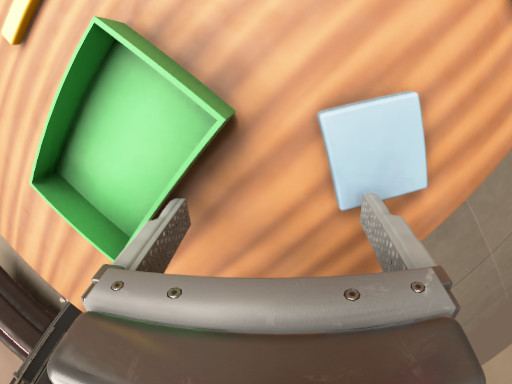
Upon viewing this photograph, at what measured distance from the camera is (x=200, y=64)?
0.153 m

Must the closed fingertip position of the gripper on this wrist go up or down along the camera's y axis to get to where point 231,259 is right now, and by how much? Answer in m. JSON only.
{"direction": "down", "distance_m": 0.045}

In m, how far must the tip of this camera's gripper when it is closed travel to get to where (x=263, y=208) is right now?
0.029

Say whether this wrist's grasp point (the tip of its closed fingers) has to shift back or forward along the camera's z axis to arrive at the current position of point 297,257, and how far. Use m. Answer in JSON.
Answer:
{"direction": "forward", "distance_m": 0.044}

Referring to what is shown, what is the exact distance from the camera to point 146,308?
0.065 metres

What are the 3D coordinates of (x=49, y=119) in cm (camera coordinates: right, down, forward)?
(-14.4, -5.1, 13.9)

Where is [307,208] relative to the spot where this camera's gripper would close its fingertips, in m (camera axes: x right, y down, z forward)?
(0.026, 0.000, 0.025)

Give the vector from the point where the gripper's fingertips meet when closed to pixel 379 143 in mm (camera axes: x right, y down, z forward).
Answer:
(65, -42, -14)

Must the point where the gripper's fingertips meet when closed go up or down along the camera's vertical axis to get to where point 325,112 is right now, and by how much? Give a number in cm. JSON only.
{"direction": "up", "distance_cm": 5.8}

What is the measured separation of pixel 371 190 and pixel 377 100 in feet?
0.192

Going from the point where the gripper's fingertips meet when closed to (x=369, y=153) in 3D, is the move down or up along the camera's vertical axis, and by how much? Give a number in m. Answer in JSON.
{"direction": "up", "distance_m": 0.035}

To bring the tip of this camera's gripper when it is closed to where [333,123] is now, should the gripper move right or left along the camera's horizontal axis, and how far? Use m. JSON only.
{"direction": "right", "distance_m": 0.035}

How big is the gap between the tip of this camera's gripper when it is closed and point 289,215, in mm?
32

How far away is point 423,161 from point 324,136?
2.81 inches

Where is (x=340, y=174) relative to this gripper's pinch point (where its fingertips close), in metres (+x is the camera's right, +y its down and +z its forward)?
(0.042, -0.023, -0.003)

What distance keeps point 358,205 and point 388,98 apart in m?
0.073

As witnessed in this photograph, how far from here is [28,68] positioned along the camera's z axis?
0.512 feet

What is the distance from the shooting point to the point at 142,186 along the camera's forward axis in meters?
0.190

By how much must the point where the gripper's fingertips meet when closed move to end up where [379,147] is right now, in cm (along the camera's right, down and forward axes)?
(6.6, -3.9, -1.3)

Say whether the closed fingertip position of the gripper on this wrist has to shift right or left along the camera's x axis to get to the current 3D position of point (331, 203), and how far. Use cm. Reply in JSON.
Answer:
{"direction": "right", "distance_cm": 4.3}
